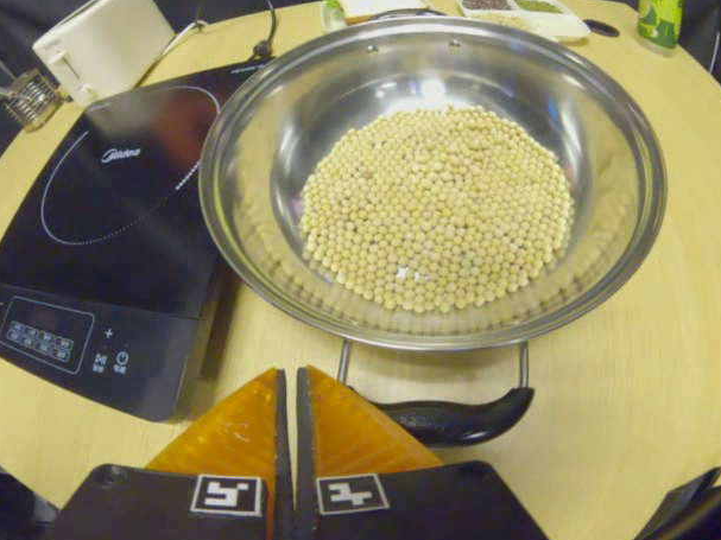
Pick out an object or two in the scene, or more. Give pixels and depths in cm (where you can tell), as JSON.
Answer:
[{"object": "induction cooktop", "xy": [106, 252], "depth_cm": 22.3}, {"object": "pot", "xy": [431, 180], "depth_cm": 24.6}, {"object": "wooden tabletop", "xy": [710, 287]}]

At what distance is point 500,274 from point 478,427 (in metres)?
0.105

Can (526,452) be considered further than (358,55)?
No

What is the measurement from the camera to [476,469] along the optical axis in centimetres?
7.8

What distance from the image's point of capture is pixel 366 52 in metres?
0.258

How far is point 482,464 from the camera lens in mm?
79

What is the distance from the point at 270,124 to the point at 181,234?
11.3 cm

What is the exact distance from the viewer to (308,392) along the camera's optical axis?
12.7 cm

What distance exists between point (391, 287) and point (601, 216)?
0.458 ft

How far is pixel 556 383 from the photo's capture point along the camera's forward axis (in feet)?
0.636

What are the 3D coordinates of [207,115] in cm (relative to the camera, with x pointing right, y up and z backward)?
(-12.6, 14.7, -27.9)

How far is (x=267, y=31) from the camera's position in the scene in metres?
0.443

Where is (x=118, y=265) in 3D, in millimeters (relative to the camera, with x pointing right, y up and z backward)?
(-158, 0, -216)

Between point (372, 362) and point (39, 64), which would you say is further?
point (39, 64)

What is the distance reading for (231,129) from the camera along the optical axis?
0.238 m

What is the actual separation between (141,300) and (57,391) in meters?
0.151

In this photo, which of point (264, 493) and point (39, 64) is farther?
point (39, 64)

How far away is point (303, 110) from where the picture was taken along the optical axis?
26.5 centimetres
